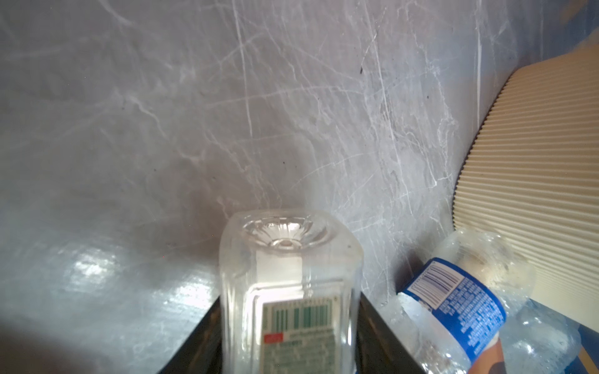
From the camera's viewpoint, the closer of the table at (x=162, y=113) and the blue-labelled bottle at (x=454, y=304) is the table.
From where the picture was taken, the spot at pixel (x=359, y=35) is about 135 mm away.
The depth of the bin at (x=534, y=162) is 160 mm.
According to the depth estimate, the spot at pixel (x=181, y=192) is 106 mm from the camera.
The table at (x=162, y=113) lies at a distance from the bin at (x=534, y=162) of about 253 mm.
